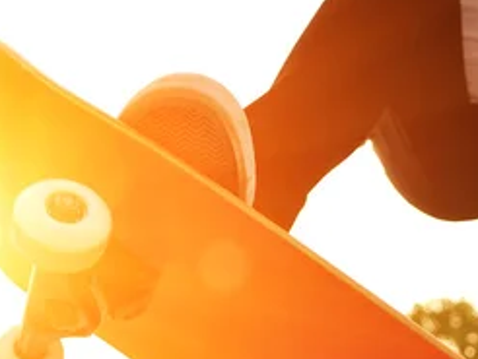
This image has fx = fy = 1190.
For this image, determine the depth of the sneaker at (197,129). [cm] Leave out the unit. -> 100.2
